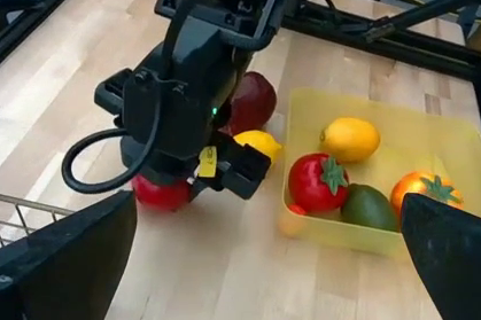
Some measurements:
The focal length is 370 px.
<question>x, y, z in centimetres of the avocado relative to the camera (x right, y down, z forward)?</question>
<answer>(14.3, 7.3, 40.6)</answer>
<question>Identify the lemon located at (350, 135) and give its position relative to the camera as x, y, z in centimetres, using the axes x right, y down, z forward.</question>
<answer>(13.9, -1.1, 45.8)</answer>
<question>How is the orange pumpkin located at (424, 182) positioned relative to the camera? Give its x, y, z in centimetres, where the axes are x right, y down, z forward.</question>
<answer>(21.3, 4.3, 42.2)</answer>
